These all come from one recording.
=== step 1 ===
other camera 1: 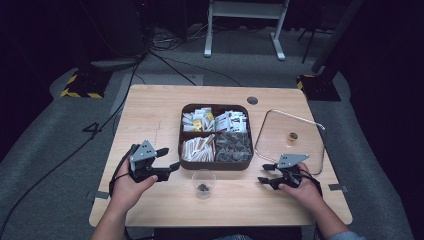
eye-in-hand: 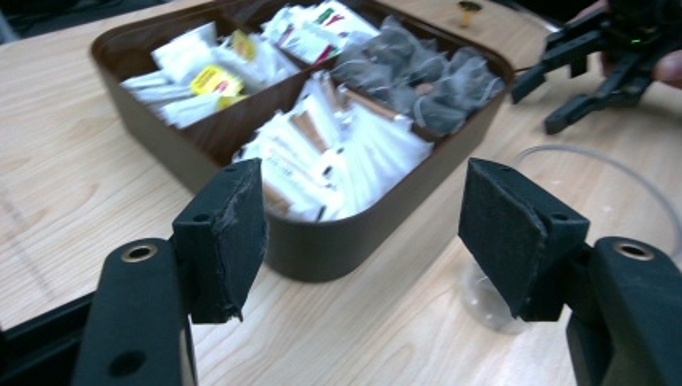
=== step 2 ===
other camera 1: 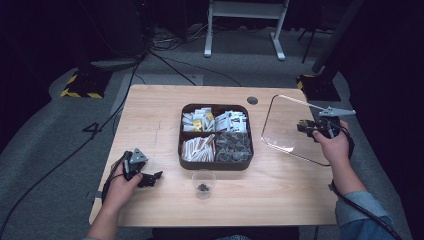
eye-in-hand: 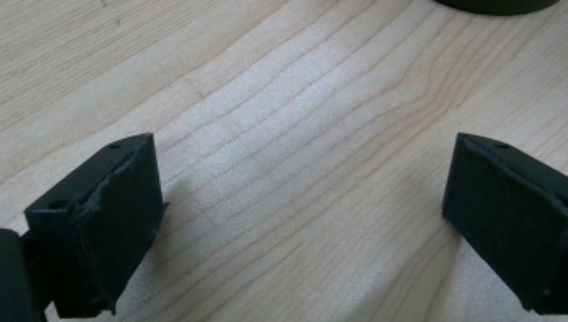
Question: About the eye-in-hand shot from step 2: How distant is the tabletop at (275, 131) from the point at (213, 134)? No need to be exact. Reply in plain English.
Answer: My estimate is 20 millimeters.

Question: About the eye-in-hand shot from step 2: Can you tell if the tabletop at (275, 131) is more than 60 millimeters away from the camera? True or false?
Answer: true

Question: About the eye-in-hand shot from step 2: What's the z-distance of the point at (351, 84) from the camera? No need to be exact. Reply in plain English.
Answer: 117 millimeters, roughly.

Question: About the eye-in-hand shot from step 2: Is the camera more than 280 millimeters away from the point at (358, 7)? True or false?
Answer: false

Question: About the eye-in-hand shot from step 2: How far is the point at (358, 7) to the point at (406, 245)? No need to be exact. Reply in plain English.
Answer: approx 89 millimeters

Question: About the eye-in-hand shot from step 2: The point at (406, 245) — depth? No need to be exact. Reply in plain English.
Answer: It's about 96 millimeters away.

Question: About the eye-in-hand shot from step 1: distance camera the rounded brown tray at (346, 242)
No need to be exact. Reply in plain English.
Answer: It's about 180 millimeters away.

